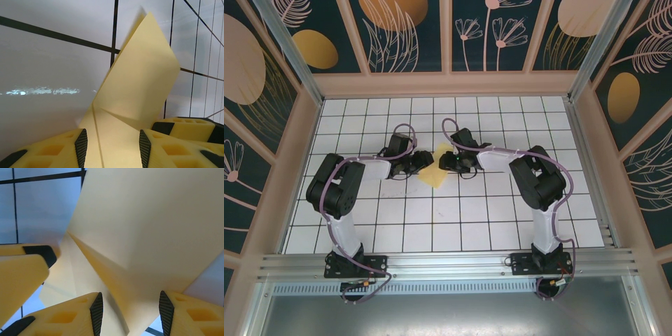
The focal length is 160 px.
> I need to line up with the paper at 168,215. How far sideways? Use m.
Right: 0.020m
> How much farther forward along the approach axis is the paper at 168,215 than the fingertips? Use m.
Around 0.016m
